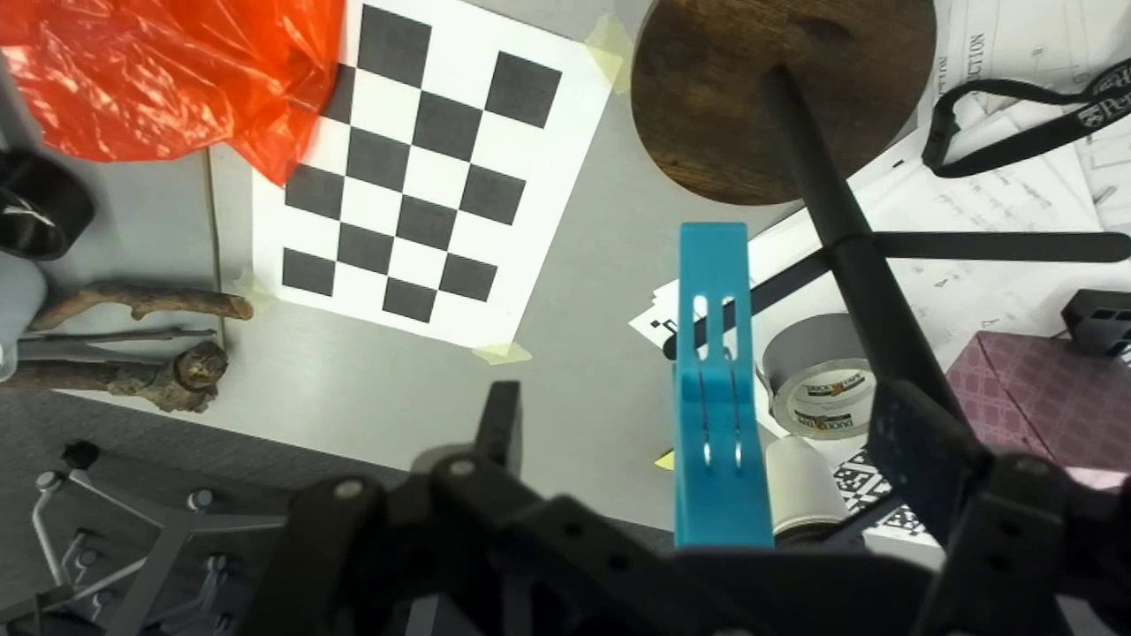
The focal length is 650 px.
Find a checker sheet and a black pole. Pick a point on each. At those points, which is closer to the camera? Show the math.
Checker sheet: at (433, 177), depth ≈ 45.2 cm
Black pole: at (884, 310), depth ≈ 21.5 cm
Compare the depths: 21.5 < 45.2
Answer: black pole
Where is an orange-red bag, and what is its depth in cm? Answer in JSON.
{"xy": [178, 80], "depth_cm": 39.0}
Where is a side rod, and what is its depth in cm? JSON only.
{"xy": [789, 282], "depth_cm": 25.3}
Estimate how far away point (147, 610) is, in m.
1.837
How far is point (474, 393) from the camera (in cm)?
61.0
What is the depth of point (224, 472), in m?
2.178
